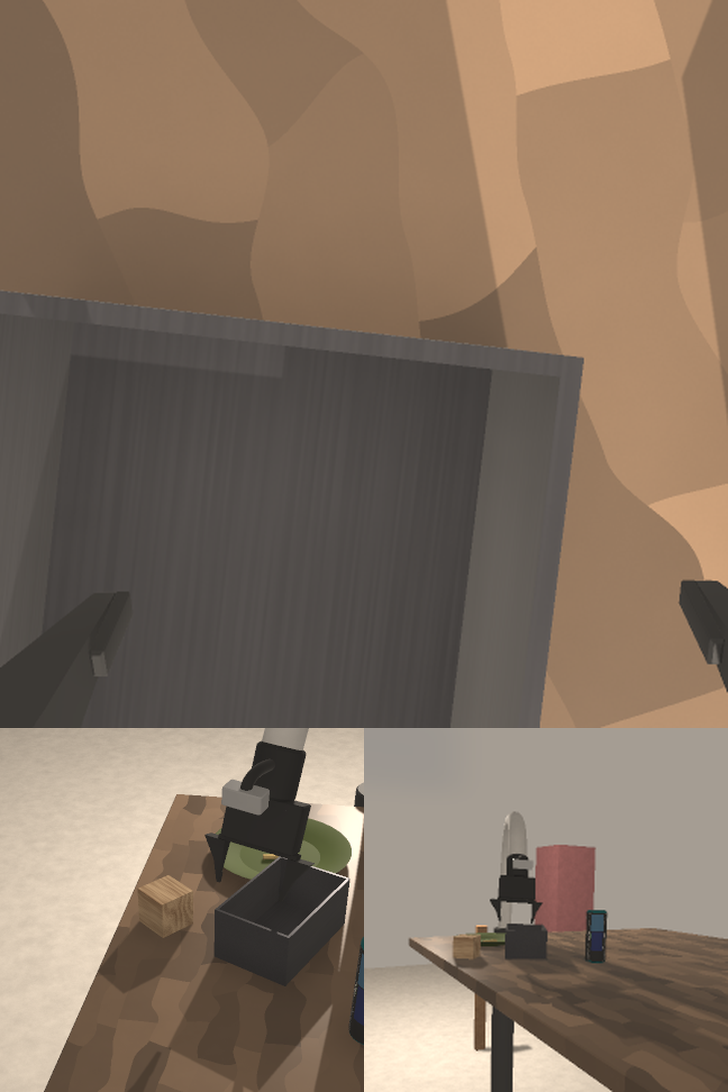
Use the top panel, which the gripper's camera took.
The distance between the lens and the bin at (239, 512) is 23cm.
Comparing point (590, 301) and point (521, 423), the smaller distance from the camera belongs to point (521, 423).
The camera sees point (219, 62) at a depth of 23cm.
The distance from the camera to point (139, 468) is 23cm.
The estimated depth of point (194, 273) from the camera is 23cm.
